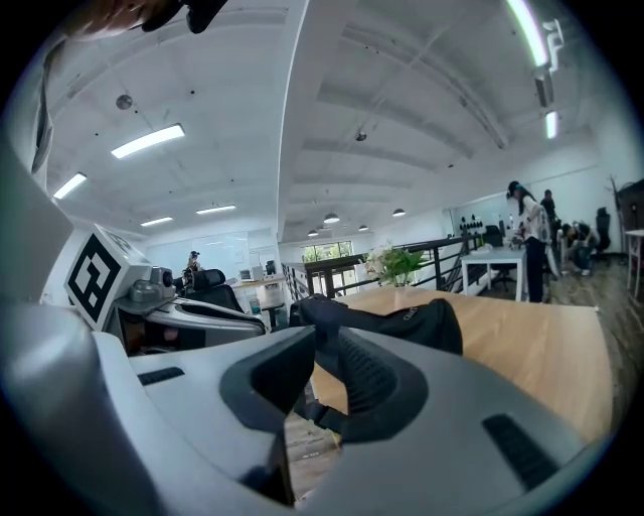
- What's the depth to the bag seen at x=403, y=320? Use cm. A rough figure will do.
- Estimated at 22 centimeters.
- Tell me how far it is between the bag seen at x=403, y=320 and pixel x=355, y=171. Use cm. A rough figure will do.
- Roughly 517 centimeters in a straight line.
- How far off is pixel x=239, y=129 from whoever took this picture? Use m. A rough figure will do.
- About 2.21 meters from the camera.
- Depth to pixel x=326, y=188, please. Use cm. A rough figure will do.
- The depth is 498 centimeters.
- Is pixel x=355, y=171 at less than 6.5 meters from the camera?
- yes
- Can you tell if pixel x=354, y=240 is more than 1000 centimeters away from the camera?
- no
